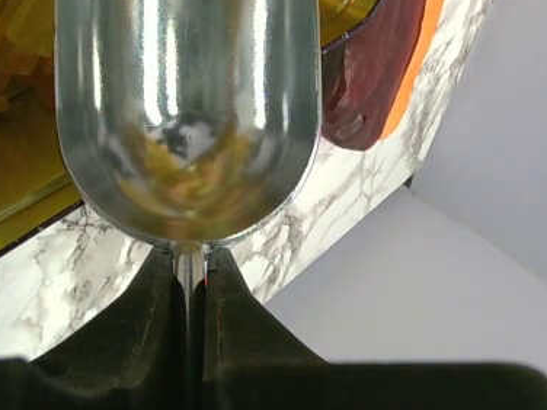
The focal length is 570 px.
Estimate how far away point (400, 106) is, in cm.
35.9
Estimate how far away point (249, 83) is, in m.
0.124
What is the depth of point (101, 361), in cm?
7.5
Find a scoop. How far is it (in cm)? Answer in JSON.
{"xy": [189, 57], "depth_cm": 12.5}
